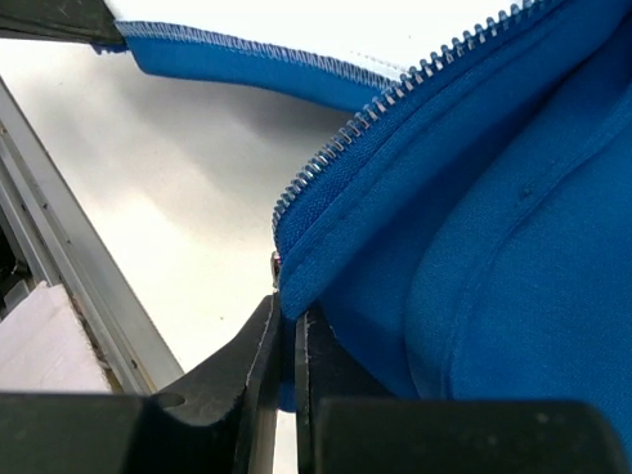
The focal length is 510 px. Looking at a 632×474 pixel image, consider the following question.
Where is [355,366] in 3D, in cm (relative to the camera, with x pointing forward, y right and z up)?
(9.3, 0.7, -2.4)

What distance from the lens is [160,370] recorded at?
0.957 ft

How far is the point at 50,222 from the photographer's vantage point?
0.40 m

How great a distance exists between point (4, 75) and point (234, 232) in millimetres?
410

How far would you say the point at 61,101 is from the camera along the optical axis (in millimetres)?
471

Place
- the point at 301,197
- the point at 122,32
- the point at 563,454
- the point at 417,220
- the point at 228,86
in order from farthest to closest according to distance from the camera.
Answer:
the point at 228,86
the point at 122,32
the point at 417,220
the point at 301,197
the point at 563,454

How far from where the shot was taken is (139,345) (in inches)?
12.08

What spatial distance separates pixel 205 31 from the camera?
0.785 feet

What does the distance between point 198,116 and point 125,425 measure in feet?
1.20

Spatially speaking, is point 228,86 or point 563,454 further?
point 228,86

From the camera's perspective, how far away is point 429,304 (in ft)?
0.44

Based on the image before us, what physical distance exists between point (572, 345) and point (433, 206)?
0.179 ft

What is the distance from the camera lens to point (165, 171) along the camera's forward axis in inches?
14.36

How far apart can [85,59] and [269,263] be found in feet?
1.09

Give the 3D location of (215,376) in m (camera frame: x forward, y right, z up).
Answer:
(0.087, -0.018, -0.024)

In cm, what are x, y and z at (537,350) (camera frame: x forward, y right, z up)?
(13.7, 6.1, -3.1)

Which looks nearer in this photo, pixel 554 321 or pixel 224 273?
pixel 554 321

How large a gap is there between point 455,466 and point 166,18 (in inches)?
10.20

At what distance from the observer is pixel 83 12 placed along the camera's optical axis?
0.867ft

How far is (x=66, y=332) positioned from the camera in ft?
1.09

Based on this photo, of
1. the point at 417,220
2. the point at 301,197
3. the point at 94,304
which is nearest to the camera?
the point at 301,197

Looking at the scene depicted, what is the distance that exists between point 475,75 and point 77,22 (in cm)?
23.5

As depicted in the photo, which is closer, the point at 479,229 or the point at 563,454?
the point at 563,454
